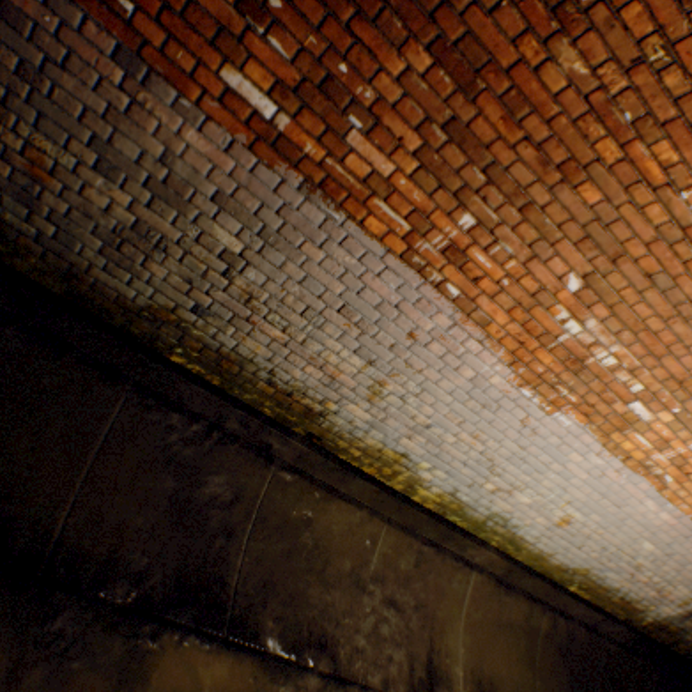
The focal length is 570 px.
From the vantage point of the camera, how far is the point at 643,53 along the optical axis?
2434mm

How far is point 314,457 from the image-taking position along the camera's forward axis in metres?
4.50

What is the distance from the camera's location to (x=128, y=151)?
3.07 meters

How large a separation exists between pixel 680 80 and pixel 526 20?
26.6 inches

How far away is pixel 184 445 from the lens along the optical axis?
4034 mm

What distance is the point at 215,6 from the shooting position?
8.64 ft

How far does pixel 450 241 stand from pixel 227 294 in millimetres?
1405

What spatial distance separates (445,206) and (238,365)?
179cm

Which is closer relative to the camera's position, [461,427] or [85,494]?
[85,494]

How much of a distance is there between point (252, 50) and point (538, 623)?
5951mm

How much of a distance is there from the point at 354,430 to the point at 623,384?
6.52 feet

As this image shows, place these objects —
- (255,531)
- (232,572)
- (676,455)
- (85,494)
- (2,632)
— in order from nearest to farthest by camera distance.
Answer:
(2,632), (85,494), (232,572), (255,531), (676,455)

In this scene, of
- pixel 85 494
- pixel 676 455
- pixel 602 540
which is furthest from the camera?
pixel 602 540

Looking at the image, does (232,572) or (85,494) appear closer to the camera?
(85,494)

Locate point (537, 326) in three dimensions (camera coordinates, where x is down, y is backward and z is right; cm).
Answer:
(-11, -372, 124)

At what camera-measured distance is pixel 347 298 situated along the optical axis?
3.63 meters

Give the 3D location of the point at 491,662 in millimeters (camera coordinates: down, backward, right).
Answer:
(3135, -5272, 1433)

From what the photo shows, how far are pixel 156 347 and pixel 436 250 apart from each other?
1995mm

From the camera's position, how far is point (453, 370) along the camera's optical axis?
158 inches

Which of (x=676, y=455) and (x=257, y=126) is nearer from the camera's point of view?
(x=257, y=126)

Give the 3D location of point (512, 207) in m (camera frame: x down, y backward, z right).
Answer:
(-0.72, -3.16, 0.89)

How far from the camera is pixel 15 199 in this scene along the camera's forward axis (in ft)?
10.7

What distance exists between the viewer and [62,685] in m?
2.92
